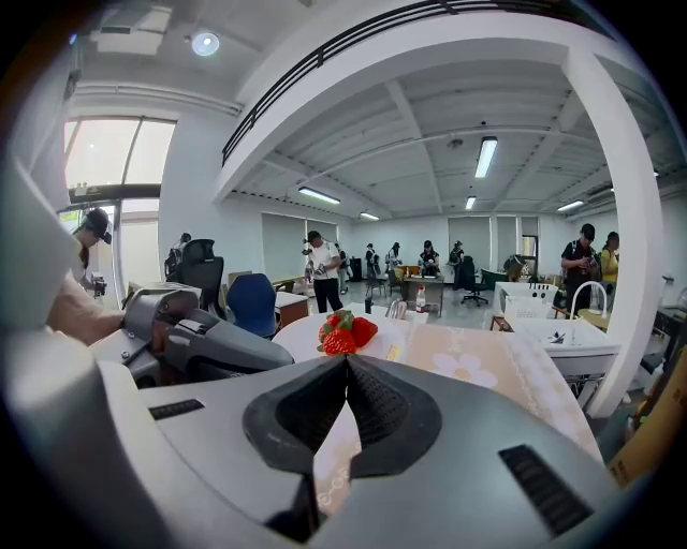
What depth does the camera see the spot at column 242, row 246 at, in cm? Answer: 349.8 centimeters
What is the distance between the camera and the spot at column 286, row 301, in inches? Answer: 69.2 inches
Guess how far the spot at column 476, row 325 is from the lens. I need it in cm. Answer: 233.4 centimeters
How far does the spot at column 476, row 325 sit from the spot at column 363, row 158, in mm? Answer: 3383 millimeters
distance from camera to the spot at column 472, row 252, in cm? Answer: 454.5 centimeters
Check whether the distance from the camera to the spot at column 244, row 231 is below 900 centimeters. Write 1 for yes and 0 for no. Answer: 1
